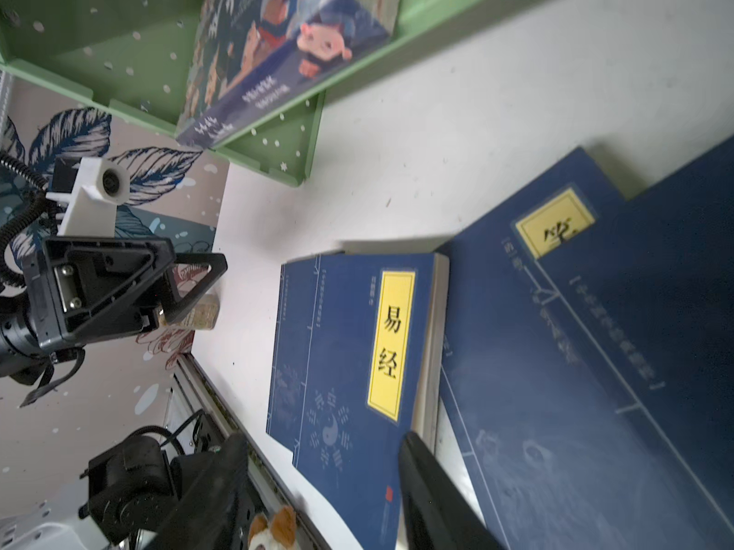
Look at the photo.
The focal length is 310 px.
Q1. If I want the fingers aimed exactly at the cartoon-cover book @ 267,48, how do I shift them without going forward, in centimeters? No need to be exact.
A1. Left by 2 cm / up by 11 cm

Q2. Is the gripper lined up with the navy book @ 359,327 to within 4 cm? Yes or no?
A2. No

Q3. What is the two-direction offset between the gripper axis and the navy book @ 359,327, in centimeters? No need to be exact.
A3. Right by 3 cm / down by 6 cm

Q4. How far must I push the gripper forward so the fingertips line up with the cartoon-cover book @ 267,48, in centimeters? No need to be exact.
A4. 11 cm

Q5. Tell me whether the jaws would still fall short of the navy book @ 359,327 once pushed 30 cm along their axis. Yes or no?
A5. No

